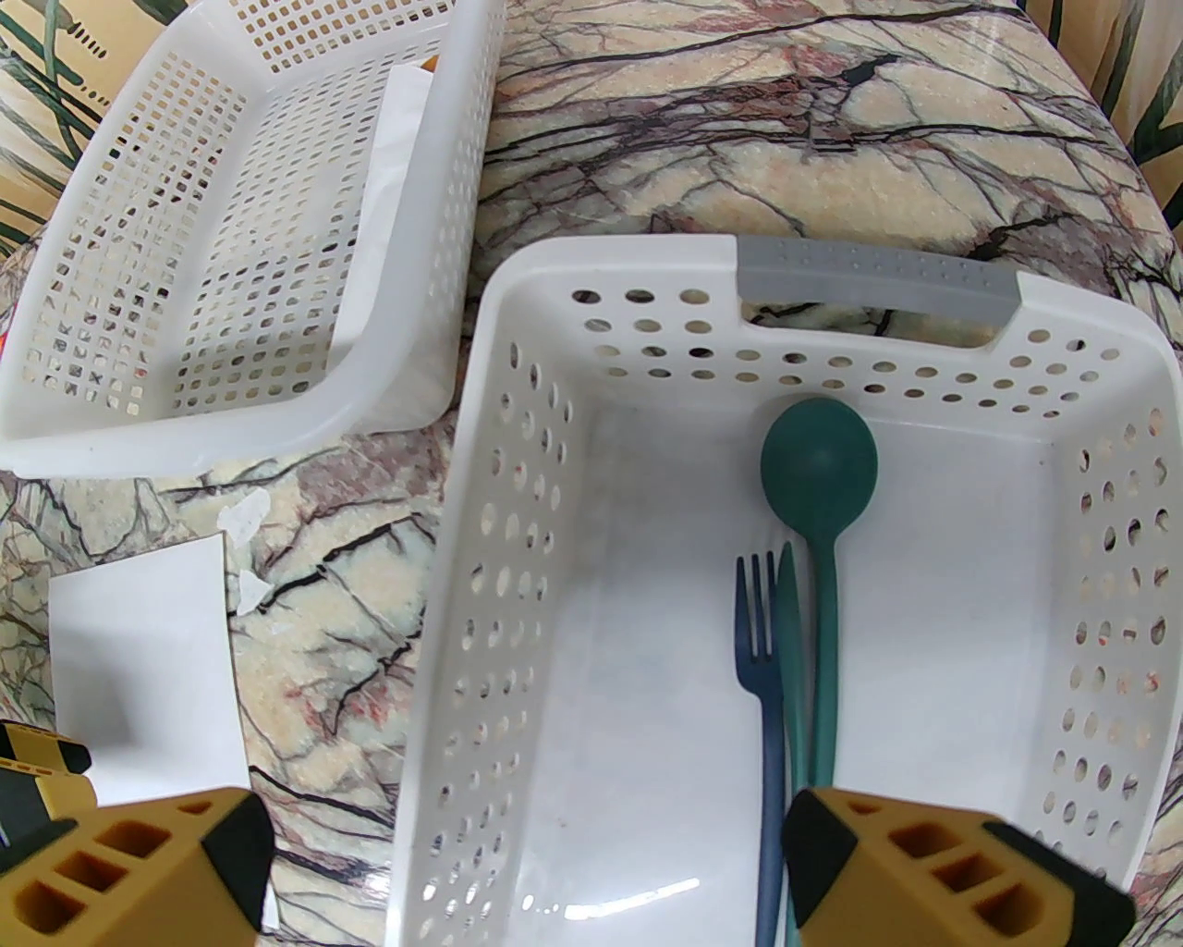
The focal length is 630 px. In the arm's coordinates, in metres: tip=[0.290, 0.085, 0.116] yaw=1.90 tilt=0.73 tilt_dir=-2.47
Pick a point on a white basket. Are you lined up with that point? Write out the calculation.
White basket: at (580, 797)
Spot straight below the gripper: (642, 688)
Gap right in the picture ≈ -0.021 m
Gap up in the picture ≈ -0.041 m
Picture right, in the arm's axes = (cos(yaw), sin(yaw)) = (cos(1.90), sin(1.90)) = (-0.323, 0.946)
Picture up, in the arm's axes = (-sin(yaw), cos(yaw)) = (-0.946, -0.323)
Move = gap right * picture right + gap up * picture up = -0.021 * (-0.323, 0.946) + (-0.041) * (-0.946, -0.323) = (0.046, -0.007) m
Target = tip + move = (0.290, 0.085) + (0.046, -0.007) = (0.336, 0.078) m
Distance to move = sqrt(0.046^2 + (-0.007)^2) = 0.047 m
Lined up (within 0.02 m)? 0.047 >= 0.02, so no
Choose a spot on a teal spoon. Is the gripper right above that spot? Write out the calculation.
Teal spoon: at (819, 459)
Spot straight below the gripper: (642, 688)
Gap right in the picture ≈ 0.062 m
Gap up in the picture ≈ 0.073 m
Picture right, in the arm's axes = (cos(yaw), sin(yaw)) = (cos(1.90), sin(1.90)) = (-0.323, 0.946)
Picture up, in the arm's axes = (-sin(yaw), cos(yaw)) = (-0.946, -0.323)
Move = gap right * picture right + gap up * picture up = 0.062 * (-0.323, 0.946) + 0.073 * (-0.946, -0.323) = (-0.089, 0.035) m
Target = tip + move = (0.290, 0.085) + (-0.089, 0.035) = (0.201, 0.120) m
Distance to move = sqrt((-0.089)^2 + 0.035^2) = 0.096 m
Lined up (within 0.02 m)? 0.096 >= 0.02, so no
